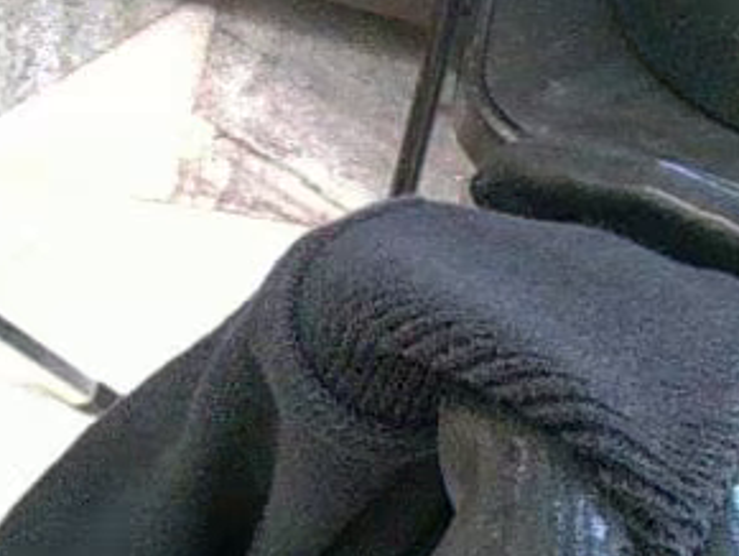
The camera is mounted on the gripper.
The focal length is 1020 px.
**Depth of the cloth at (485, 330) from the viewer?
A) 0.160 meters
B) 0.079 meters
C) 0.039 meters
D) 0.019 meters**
B

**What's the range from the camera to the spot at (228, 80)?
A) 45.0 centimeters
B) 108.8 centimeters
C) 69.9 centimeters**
B

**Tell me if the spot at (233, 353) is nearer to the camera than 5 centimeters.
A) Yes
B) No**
B

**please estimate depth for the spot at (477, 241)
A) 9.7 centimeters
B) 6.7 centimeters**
A

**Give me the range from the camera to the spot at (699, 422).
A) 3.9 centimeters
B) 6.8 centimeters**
B

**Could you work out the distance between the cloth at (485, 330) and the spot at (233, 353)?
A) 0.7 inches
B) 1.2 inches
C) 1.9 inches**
C

